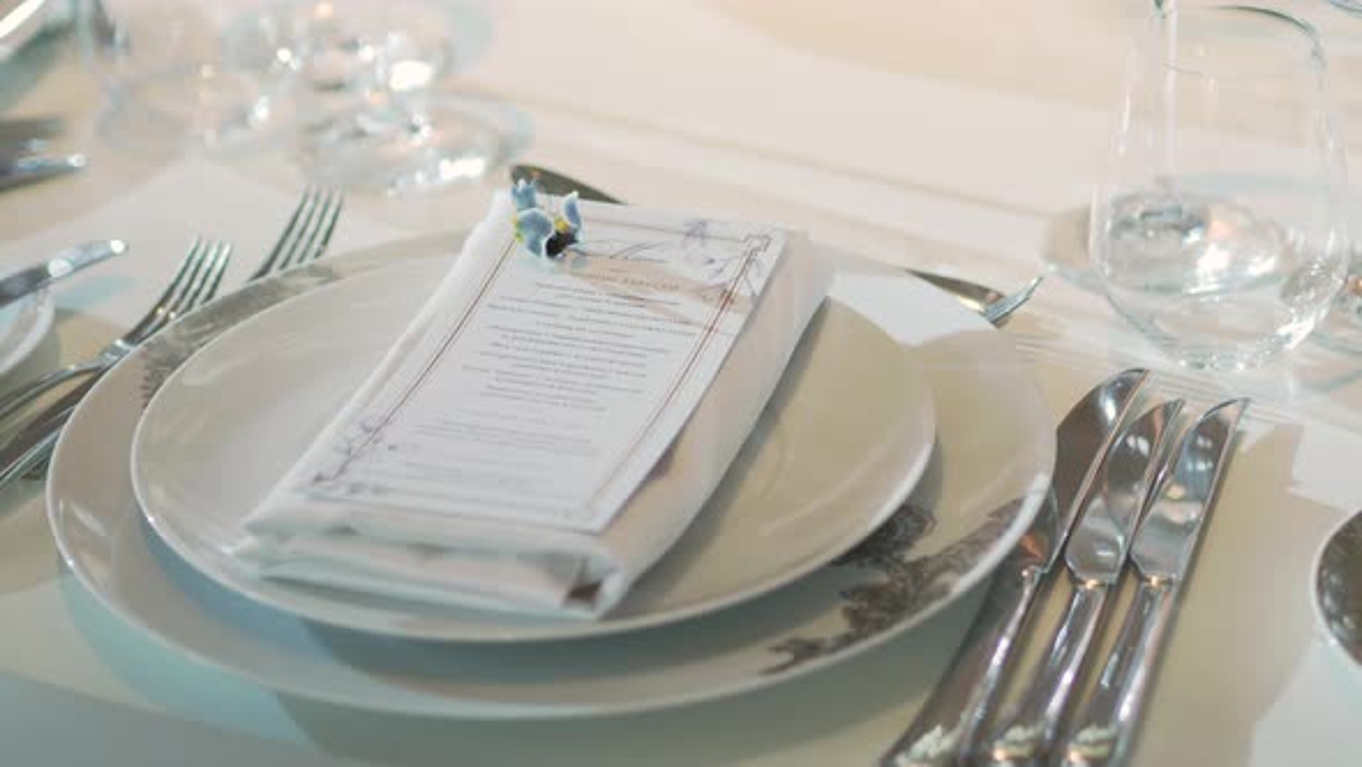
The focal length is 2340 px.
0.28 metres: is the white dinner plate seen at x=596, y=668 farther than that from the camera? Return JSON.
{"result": true}

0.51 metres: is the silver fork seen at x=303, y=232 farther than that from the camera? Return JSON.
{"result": true}

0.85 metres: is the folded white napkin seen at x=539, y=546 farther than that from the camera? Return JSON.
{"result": false}

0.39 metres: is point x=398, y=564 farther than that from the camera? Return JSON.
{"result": true}

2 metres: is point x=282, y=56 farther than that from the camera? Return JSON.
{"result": false}

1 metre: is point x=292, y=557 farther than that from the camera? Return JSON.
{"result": false}

